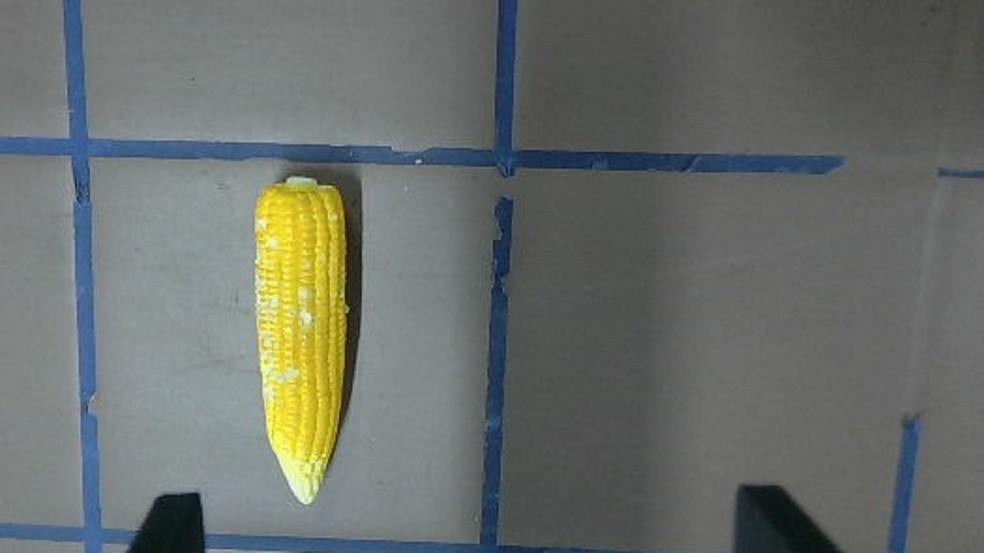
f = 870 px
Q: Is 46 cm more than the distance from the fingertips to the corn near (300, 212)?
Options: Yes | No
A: Yes
